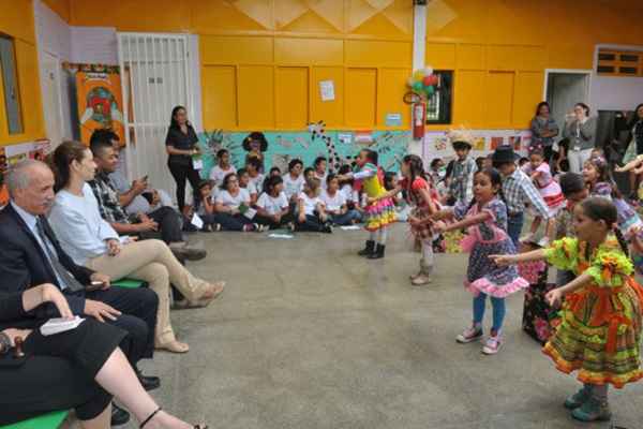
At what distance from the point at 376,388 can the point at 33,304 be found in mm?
1824

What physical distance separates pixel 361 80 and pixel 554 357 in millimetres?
7000

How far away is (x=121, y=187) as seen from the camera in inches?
189

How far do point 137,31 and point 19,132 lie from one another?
3.48 meters

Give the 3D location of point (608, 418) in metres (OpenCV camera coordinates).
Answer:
(1.46, 1.04, 2.60)

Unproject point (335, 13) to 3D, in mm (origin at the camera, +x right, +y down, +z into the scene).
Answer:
(242, -3361, 8562)

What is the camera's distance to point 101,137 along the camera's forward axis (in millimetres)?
3943

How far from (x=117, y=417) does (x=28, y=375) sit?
2.55ft

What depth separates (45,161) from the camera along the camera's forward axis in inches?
124

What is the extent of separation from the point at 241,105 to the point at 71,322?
674cm

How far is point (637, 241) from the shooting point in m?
2.70

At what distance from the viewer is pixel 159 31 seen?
7.91 m

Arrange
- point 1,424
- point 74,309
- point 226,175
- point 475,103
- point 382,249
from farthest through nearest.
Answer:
point 475,103, point 226,175, point 382,249, point 74,309, point 1,424

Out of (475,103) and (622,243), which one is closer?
(622,243)

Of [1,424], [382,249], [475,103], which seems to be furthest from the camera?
[475,103]

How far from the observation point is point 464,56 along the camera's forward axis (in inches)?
364

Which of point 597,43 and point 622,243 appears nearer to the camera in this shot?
point 622,243

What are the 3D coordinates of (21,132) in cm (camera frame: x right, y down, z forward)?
(-294, -80, 502)

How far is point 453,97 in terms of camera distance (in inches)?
367

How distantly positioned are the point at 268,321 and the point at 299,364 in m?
0.73

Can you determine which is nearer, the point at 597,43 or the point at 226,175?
the point at 226,175

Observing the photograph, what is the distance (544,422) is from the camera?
2605 mm

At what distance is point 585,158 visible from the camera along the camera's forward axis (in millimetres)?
8641
